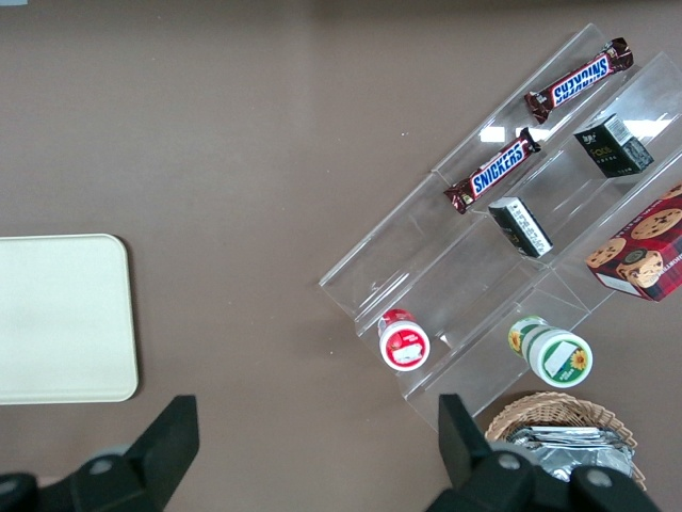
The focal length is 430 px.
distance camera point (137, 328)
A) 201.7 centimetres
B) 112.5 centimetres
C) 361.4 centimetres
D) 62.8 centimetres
D
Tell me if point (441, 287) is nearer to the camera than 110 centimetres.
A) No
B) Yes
B
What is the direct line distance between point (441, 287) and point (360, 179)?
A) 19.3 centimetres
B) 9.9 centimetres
A
